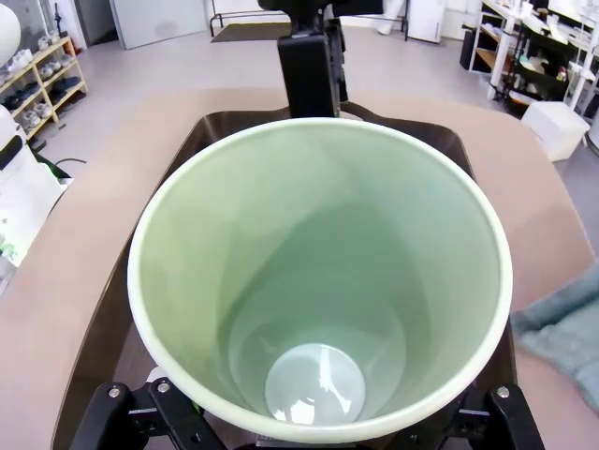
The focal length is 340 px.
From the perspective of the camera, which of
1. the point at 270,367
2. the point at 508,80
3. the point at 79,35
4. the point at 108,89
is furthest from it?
the point at 79,35

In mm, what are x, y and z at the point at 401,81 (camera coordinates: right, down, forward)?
(730, -1134, 2298)

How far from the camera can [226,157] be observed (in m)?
0.109

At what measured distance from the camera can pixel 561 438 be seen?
0.157m

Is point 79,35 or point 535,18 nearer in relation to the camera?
point 535,18

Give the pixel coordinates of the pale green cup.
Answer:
(318,282)

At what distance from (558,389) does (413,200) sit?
0.209 m

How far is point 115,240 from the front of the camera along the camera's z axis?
0.287 metres

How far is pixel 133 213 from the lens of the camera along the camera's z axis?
1.011 feet

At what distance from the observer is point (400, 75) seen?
7.748 feet

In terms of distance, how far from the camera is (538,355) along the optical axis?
0.201 meters

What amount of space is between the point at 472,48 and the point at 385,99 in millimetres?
2725

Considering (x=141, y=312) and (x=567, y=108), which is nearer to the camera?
(x=141, y=312)

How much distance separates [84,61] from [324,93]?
4.433 m

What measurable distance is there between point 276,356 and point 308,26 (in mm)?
208

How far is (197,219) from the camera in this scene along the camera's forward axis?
0.108 meters

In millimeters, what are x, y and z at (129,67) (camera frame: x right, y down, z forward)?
(-1722, -1634, 2767)

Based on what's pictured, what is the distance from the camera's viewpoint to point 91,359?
19.3 cm
